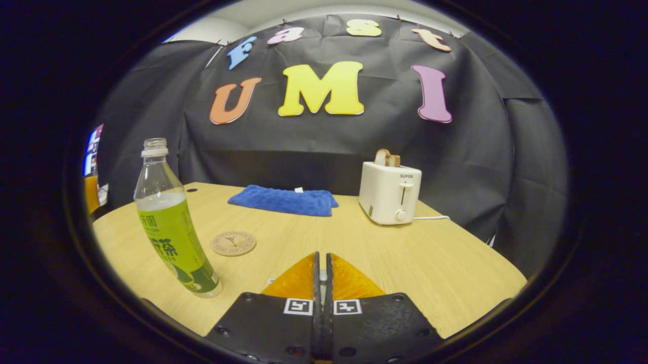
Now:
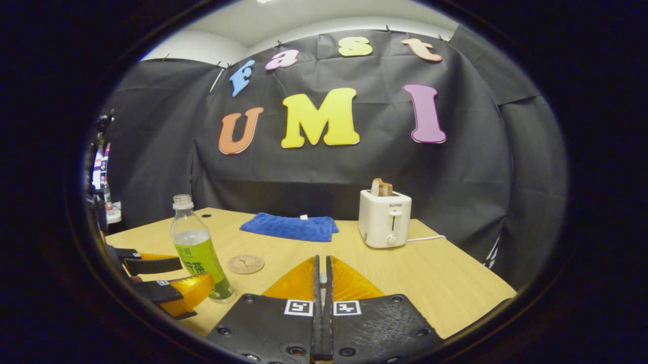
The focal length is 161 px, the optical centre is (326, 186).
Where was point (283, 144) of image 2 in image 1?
[280, 112]
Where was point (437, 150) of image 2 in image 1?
[442, 131]
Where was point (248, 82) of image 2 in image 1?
[247, 55]
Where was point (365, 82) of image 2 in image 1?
[372, 59]
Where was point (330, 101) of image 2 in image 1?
[335, 72]
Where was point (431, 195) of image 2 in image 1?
[433, 175]
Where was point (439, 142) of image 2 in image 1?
[445, 122]
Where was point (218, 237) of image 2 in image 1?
[202, 213]
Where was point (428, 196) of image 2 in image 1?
[430, 176]
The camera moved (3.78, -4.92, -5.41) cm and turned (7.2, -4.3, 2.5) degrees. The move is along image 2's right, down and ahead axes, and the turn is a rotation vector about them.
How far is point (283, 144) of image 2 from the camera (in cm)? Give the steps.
Same point in image 1: (280, 112)
Lens distortion: too large to triangulate
Estimated depth ~ 72.8 cm
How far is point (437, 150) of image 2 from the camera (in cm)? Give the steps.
Same point in image 1: (442, 131)
Lens distortion: too large to triangulate
Estimated depth ~ 53.6 cm
